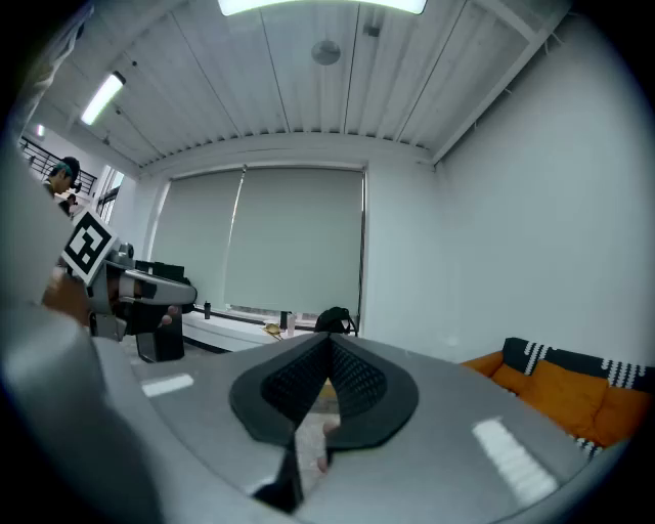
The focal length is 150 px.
(1) What's the depth of pixel <437, 207> in this frame? Tell me briefly.
Solution: Along the camera's viewing axis, pixel <437, 207> is 5.6 feet out.
(2) How far back from the lens is pixel <427, 239>? Tell me briefly.
Solution: Seen from the camera, pixel <427, 239> lies at a depth of 5.4 feet.
(3) Estimate the camera's range to pixel <392, 237>. Tell me briefly.
Solution: Seen from the camera, pixel <392, 237> lies at a depth of 5.4 feet.
